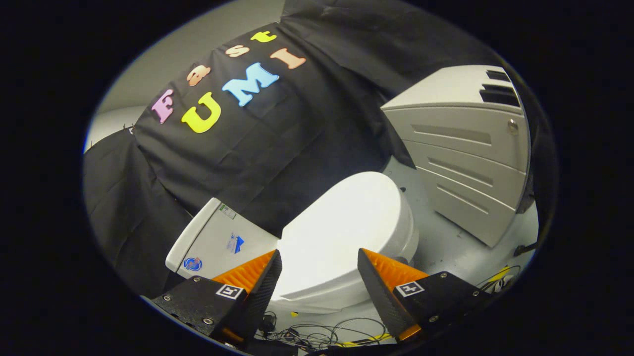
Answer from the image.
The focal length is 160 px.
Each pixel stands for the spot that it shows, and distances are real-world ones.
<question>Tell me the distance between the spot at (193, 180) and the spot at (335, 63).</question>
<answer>1405 mm</answer>
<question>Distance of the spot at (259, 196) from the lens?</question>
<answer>1086 mm</answer>
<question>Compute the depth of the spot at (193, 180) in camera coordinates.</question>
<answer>933 mm</answer>
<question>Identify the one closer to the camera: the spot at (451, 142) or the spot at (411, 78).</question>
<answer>the spot at (451, 142)</answer>
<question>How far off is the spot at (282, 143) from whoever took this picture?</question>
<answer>1015 mm</answer>
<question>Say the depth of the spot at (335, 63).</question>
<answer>813 mm</answer>
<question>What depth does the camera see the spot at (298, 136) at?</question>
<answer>1018 mm</answer>
